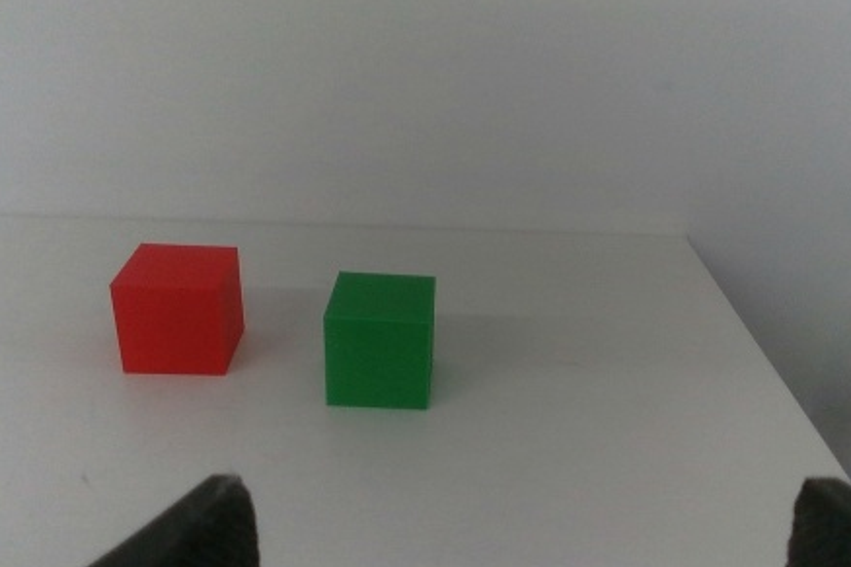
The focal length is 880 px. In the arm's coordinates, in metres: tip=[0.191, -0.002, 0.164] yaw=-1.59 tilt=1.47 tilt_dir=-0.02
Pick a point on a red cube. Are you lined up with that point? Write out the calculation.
Red cube: at (178, 308)
Going straight down, the gripper lands: below the picture
Error right in the picture: about -0.150 m
Error up in the picture: about 0.299 m
Picture right, in the arm's axes = (cos(yaw), sin(yaw)) = (cos(-1.59), sin(-1.59)) = (-0.019, -1.000)
Picture up, in the arm's axes = (-sin(yaw), cos(yaw)) = (1.000, -0.019)
Move = error right * picture right + error up * picture up = -0.150 * (-0.019, -1.000) + 0.299 * (1.000, -0.019) = (0.302, 0.144) m
Goal = tip + move = (0.191, -0.002) + (0.302, 0.144) = (0.493, 0.142) m
Distance to move = sqrt(0.302^2 + 0.144^2) = 0.335 m
Lined up (within 0.02 m)? 0.335 >= 0.02, so no
